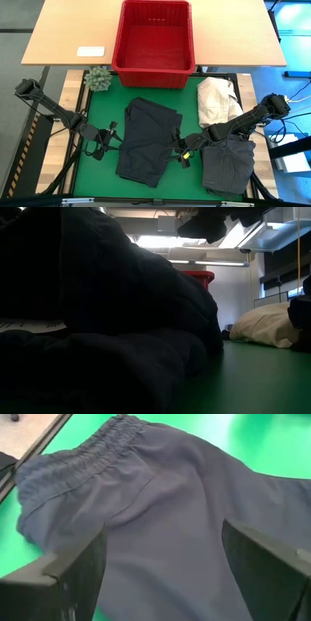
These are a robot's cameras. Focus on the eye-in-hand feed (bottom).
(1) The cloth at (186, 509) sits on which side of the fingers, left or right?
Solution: right
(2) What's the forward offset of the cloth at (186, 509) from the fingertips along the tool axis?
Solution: 0.156 m
